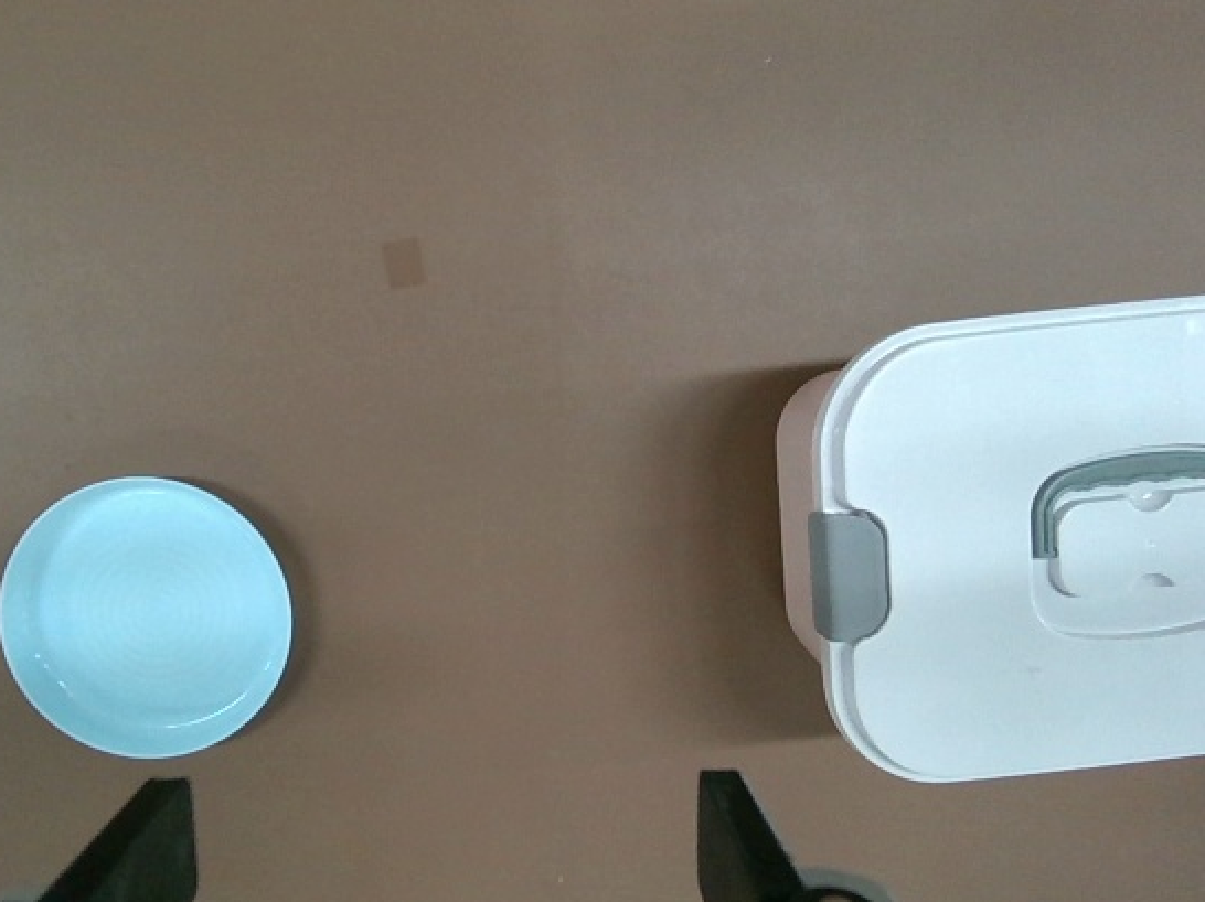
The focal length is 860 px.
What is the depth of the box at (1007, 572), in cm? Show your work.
Actual span ≈ 23.4 cm
Edges: (983, 319), (1027, 775)
Apparent span = √((1027 − 983)² + (775 − 319)²) = 458 px
Distance from the camera = focal length × actual span / apparent span = 860 × 23.4 / 458 = 43.9 cm
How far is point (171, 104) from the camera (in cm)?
53.0
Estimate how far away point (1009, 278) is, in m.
0.559
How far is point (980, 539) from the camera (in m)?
0.419
